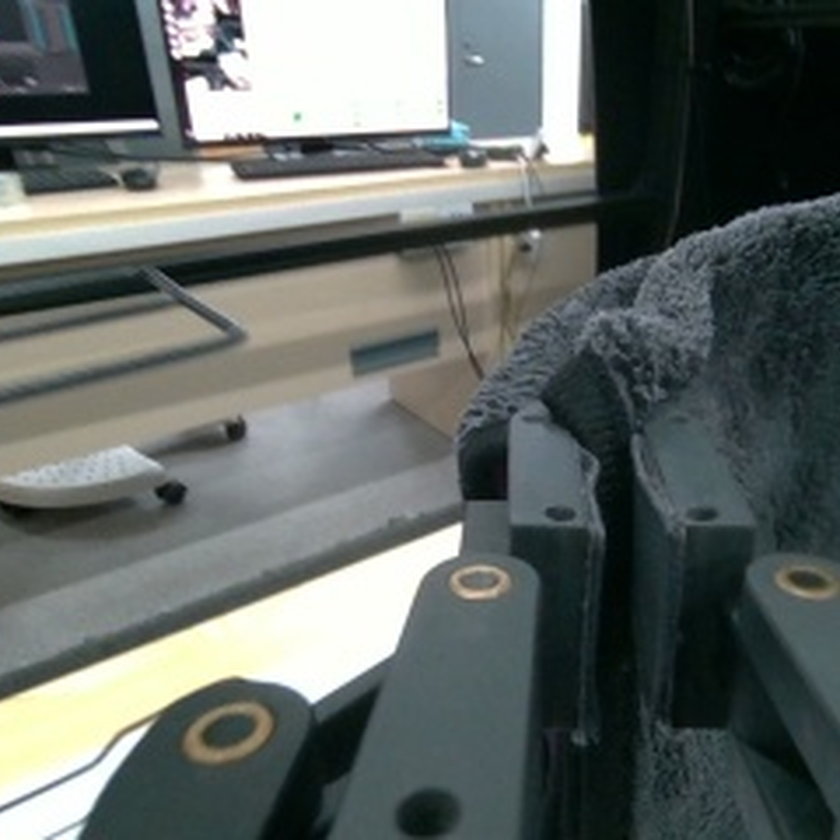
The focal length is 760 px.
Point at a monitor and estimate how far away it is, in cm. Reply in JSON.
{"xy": [295, 71], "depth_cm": 164.9}
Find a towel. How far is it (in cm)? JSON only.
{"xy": [761, 327], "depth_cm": 14.7}
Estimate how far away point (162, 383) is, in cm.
139.0
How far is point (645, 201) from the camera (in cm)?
151.7
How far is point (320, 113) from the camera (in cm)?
171.1
